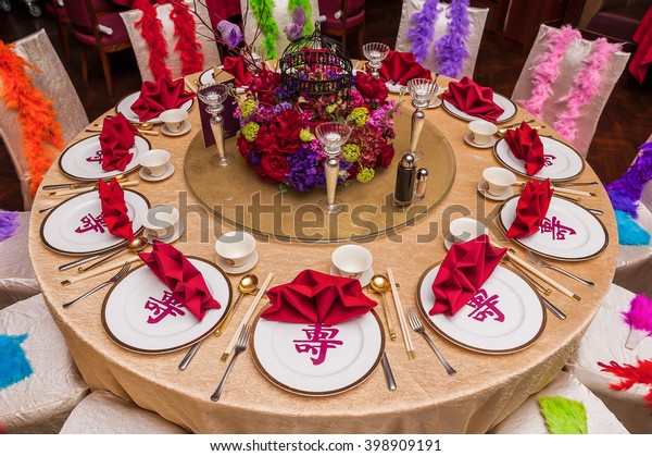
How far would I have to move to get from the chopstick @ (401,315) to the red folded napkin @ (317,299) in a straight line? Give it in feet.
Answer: 0.6
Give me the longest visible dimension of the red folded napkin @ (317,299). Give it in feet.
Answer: 0.7
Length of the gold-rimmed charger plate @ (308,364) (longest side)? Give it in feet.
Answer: 0.9
